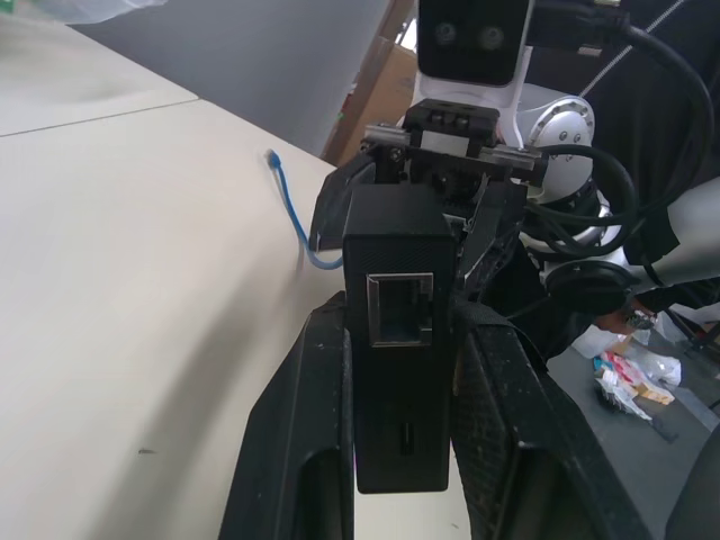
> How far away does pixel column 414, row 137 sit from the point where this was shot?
Approx. 17.8 cm
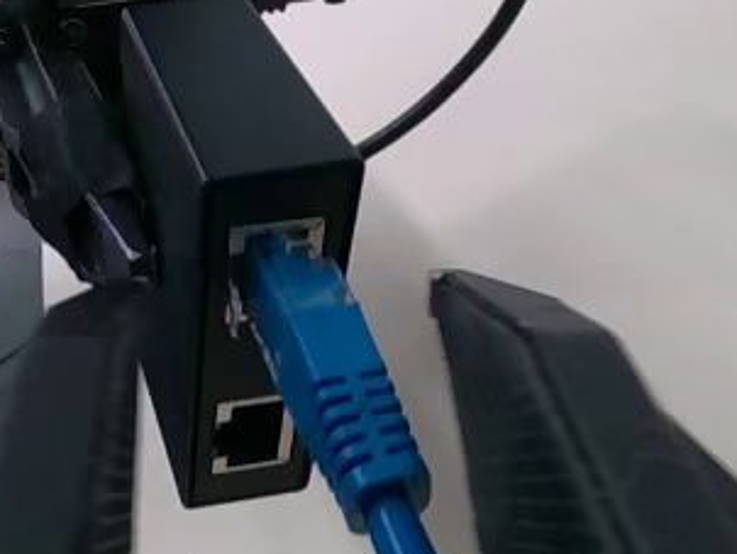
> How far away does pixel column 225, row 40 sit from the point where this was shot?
Approx. 12.8 cm
